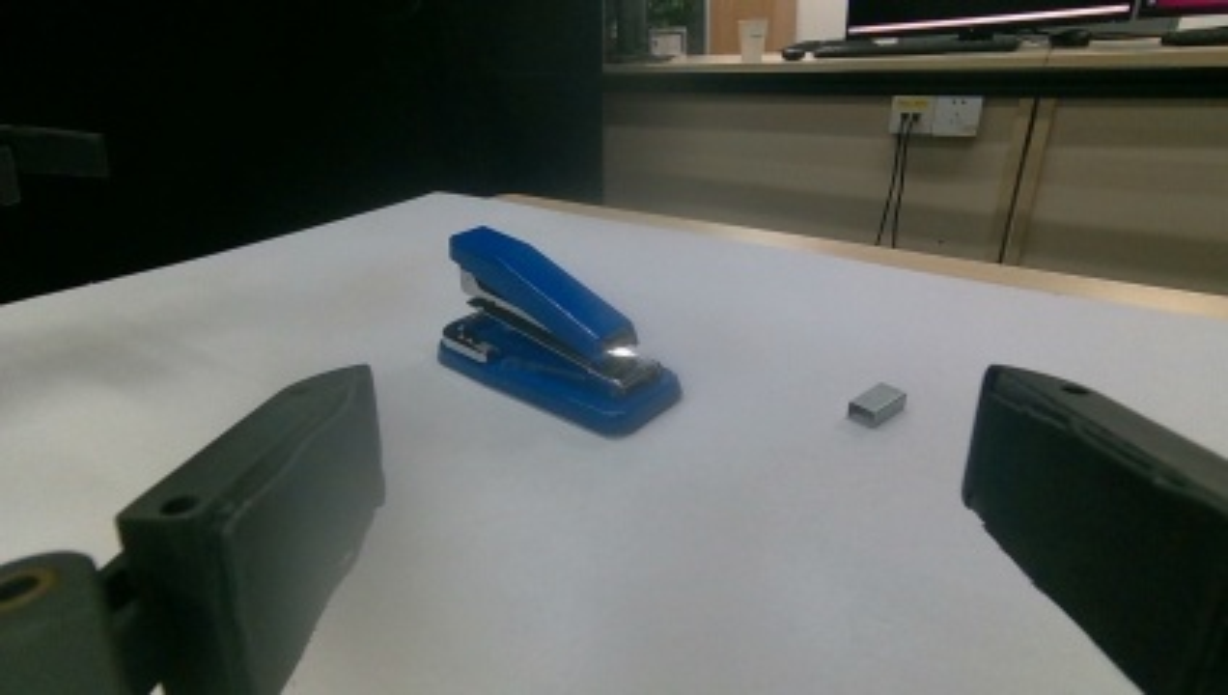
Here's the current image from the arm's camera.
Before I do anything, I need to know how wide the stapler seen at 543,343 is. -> 57 millimeters
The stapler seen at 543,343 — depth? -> 295 millimeters
